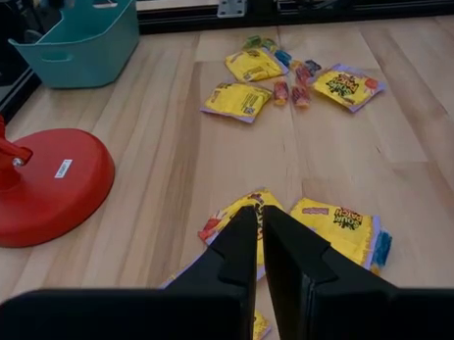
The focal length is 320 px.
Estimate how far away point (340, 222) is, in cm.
26.9
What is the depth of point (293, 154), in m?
0.35
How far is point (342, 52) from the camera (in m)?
0.50
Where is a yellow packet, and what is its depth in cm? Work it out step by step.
Location: (253, 65)
Endpoints: (229, 69), (278, 60)
Span in the image = √((278 - 229)² + (69 - 60)²) = 50 px
Actual span ≈ 7.4 cm
Depth = focal length · actual span / span in the image = 320 · 7.4 / 50 = 47.4 cm
